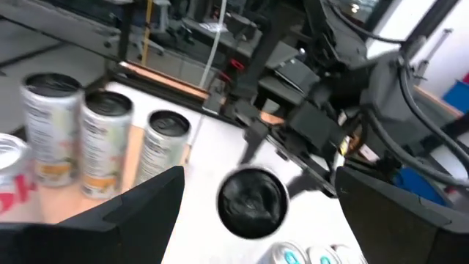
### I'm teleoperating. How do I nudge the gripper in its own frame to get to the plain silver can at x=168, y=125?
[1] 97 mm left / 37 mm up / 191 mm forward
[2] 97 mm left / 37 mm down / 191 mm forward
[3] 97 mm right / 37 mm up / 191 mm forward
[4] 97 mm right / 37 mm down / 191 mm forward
2

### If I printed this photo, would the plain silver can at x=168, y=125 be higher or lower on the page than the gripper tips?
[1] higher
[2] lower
1

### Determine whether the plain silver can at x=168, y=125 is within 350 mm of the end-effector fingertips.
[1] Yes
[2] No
1

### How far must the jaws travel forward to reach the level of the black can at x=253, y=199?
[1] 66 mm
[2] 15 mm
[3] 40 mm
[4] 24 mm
1

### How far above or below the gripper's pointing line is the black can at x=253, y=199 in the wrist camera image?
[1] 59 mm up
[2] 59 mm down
2

